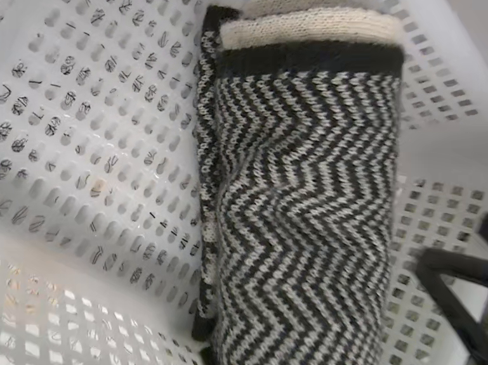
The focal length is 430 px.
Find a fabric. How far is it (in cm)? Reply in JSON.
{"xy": [303, 128], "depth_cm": 23.1}
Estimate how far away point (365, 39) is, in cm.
22.9
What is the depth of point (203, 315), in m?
0.285
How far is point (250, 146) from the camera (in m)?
0.242
